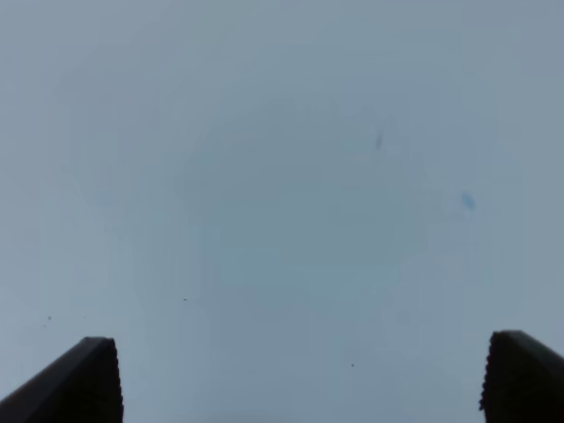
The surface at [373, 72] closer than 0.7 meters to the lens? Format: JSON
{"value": true}
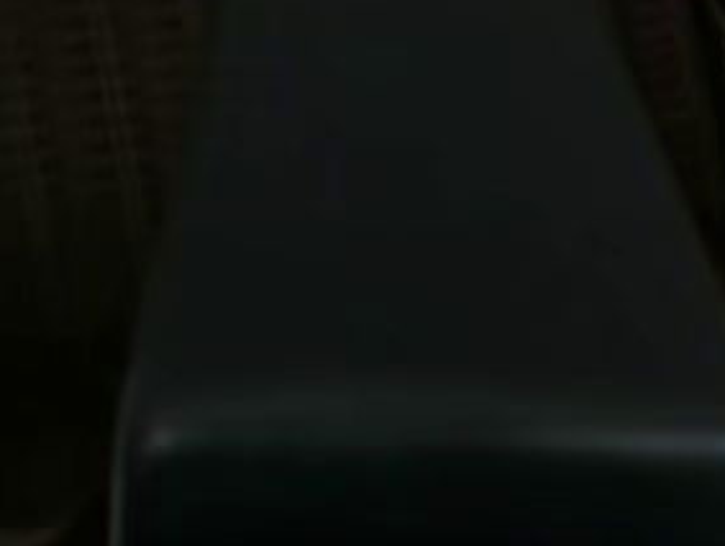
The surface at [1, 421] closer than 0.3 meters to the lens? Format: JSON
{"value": false}
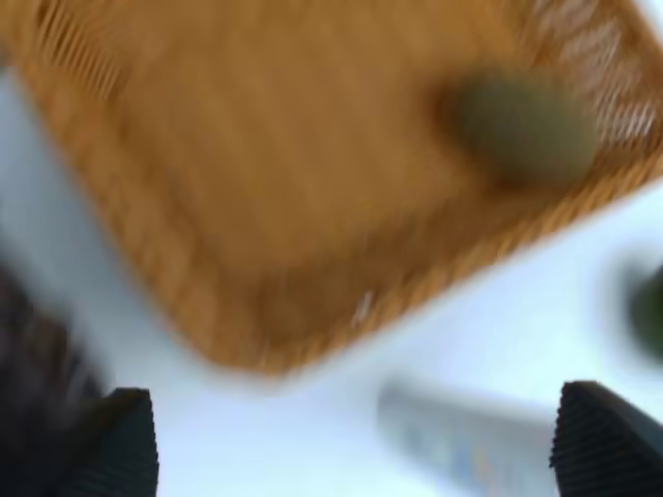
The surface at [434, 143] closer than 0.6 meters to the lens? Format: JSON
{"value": true}
